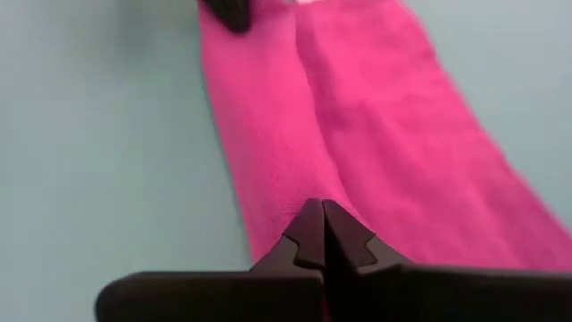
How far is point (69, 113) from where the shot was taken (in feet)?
0.592

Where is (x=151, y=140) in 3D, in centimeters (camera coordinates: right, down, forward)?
(-7.9, -1.2, 17.2)

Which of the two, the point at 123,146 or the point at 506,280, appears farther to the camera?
the point at 123,146

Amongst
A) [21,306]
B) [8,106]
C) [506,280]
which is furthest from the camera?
[8,106]

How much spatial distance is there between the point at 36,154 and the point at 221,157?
108 millimetres

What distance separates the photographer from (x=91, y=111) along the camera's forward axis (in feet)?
0.594

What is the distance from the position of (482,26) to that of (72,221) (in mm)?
300

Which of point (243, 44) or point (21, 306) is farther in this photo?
point (243, 44)

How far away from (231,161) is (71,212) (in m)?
0.088

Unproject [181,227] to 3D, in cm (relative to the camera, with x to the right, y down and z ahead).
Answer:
(-5.4, 3.4, 14.8)

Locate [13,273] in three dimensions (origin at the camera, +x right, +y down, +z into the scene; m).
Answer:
(-0.130, 0.053, 0.137)

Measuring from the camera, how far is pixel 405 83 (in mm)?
185

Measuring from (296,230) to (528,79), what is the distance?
212mm

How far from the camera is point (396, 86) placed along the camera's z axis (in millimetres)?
183

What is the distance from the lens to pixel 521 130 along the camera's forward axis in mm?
175

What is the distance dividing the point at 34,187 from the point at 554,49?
1.138ft

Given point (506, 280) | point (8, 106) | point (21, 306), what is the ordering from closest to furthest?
point (506, 280), point (21, 306), point (8, 106)

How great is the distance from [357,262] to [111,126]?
0.173 m

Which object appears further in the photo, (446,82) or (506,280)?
(446,82)

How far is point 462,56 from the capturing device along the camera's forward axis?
0.203 metres

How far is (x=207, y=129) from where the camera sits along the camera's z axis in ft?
0.574

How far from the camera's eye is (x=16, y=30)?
21.4cm

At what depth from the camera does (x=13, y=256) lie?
5.54 inches
